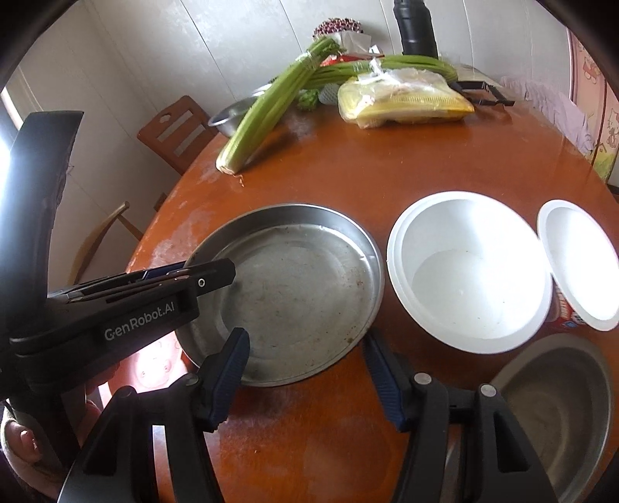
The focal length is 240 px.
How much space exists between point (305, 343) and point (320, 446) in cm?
7.7

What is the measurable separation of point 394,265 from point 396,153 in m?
0.209

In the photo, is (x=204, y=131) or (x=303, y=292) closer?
(x=303, y=292)

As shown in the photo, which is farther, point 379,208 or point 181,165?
point 181,165

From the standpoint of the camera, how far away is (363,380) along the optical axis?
14.4 centimetres

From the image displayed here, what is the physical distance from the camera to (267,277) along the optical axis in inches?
6.45

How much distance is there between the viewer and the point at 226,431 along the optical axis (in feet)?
0.483

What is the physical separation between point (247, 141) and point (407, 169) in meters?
0.239

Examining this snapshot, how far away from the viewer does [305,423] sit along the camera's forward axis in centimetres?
13.8

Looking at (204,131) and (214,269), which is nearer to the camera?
(214,269)

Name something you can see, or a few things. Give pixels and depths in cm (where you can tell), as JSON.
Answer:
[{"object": "white bowl", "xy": [468, 270], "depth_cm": 15.1}, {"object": "round steel plate", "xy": [294, 294], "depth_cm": 15.2}, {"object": "white lid", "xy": [580, 262]}, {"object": "steel bowl", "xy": [561, 406]}]

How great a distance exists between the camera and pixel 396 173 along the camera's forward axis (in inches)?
9.41

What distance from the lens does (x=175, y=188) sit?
0.421 metres

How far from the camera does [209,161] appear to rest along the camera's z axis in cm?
43.0

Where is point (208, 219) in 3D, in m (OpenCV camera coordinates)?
(-0.136, -0.070, 0.303)

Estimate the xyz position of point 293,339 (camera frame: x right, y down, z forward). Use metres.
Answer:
(-0.008, 0.040, 0.134)

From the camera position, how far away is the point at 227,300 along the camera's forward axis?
0.521 ft

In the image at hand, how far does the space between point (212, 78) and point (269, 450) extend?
1336mm
